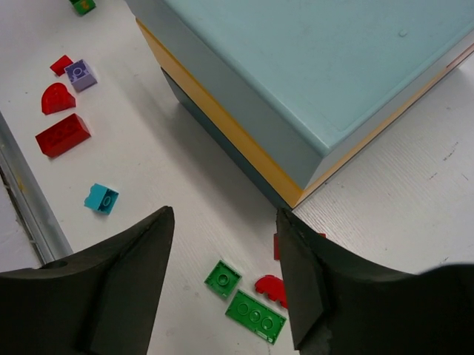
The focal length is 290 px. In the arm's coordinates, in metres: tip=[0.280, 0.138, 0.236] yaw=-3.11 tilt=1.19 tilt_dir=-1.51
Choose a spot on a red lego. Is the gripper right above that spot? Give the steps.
Red lego: at (63, 136)
Spot straight below the gripper: (243, 248)
Offset right in the image ≈ -0.250 m
Offset up in the image ≈ 0.149 m
Image right, in the arm's axes = (cos(yaw), sin(yaw)) = (cos(-3.11), sin(-3.11)) = (-1.000, -0.032)
Image up, in the arm's axes = (-sin(yaw), cos(yaw)) = (0.032, -1.000)
Move = offset right × image right + offset up × image up = -0.250 × (-1.000, -0.032) + 0.149 × (0.032, -1.000) = (0.255, -0.141) m
Target = tip + move = (0.280, 0.138) + (0.255, -0.141) = (0.535, -0.003) m
Distance to move = √(0.255² + (-0.141)²) = 0.291 m
Lined up (within 0.02 m)? 0.291 ≥ 0.02, so no
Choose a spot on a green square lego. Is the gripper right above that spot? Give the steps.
Green square lego: at (223, 280)
Spot straight below the gripper: (243, 248)
Offset right in the image ≈ -0.024 m
Offset up in the image ≈ -0.038 m
Image right, in the arm's axes = (cos(yaw), sin(yaw)) = (cos(-3.11), sin(-3.11)) = (-1.000, -0.032)
Image up, in the arm's axes = (-sin(yaw), cos(yaw)) = (0.032, -1.000)
Move = offset right × image right + offset up × image up = -0.024 × (-1.000, -0.032) + (-0.038) × (0.032, -1.000) = (0.023, 0.039) m
Target = tip + move = (0.280, 0.138) + (0.023, 0.039) = (0.303, 0.177) m
Distance to move = √(0.023² + 0.039²) = 0.045 m
Lined up (within 0.02 m)? 0.045 ≥ 0.02, so no
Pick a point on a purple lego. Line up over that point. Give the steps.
Purple lego: at (81, 78)
Spot straight below the gripper: (243, 248)
Offset right in the image ≈ -0.238 m
Offset up in the image ≈ 0.242 m
Image right, in the arm's axes = (cos(yaw), sin(yaw)) = (cos(-3.11), sin(-3.11)) = (-1.000, -0.032)
Image up, in the arm's axes = (-sin(yaw), cos(yaw)) = (0.032, -1.000)
Move = offset right × image right + offset up × image up = -0.238 × (-1.000, -0.032) + 0.242 × (0.032, -1.000) = (0.246, -0.234) m
Target = tip + move = (0.280, 0.138) + (0.246, -0.234) = (0.526, -0.096) m
Distance to move = √(0.246² + (-0.234)²) = 0.340 m
Already lined up (within 0.02 m)? 0.340 ≥ 0.02, so no
